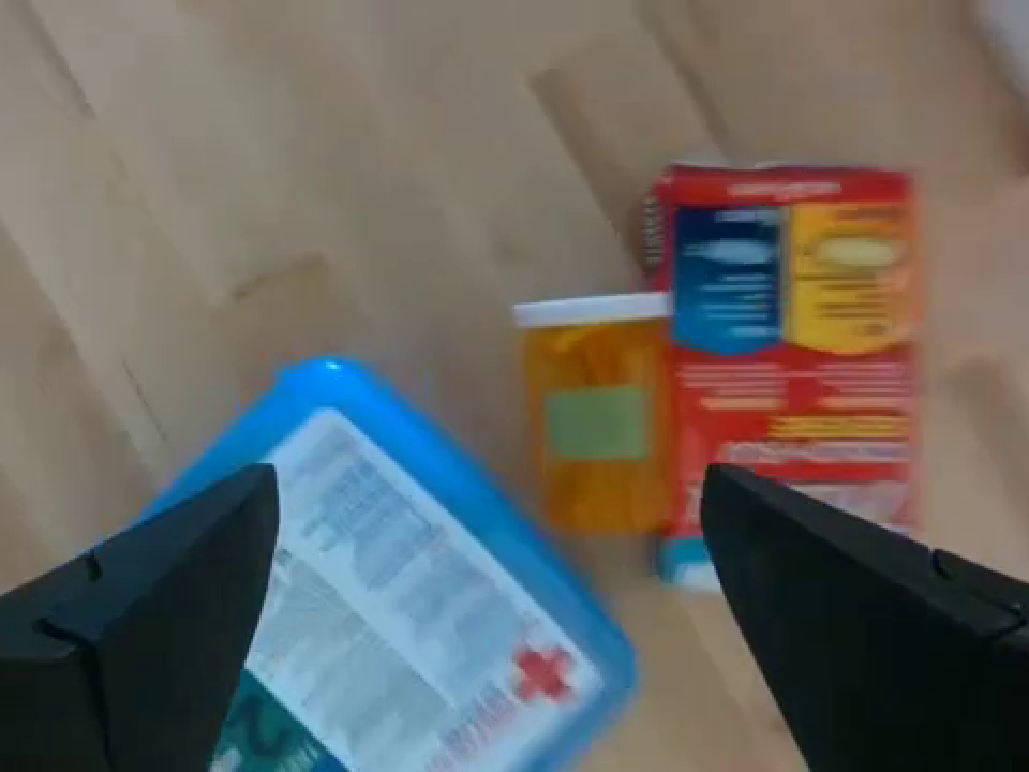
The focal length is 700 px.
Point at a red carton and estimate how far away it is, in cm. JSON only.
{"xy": [787, 354], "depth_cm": 21.9}
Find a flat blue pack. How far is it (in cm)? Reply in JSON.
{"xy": [384, 580], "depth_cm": 20.3}
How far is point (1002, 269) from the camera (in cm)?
22.8
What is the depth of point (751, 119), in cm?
23.1
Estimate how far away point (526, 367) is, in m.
0.235
